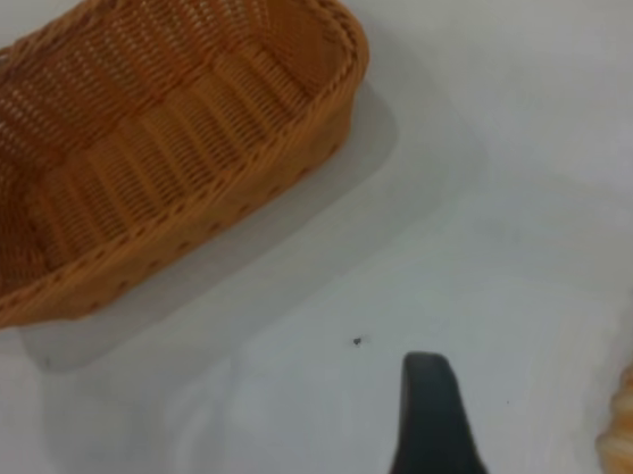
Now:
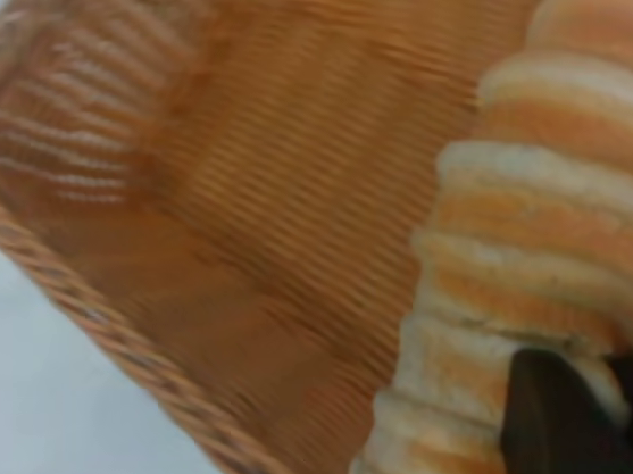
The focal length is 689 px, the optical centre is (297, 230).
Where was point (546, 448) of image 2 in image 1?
on the gripper
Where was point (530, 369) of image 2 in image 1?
on the gripper
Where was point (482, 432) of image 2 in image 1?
moved
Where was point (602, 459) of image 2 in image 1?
on the gripper
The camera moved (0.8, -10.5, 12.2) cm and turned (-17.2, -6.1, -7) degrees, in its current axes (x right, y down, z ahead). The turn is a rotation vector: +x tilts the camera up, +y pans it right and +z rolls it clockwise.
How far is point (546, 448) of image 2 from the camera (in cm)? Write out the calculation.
In image 1: it moves with the camera, so can't triangulate
Estimated depth ~ 9.2 cm
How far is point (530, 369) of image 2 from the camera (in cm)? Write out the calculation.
In image 1: it moves with the camera, so can't triangulate
Estimated depth ~ 11.5 cm
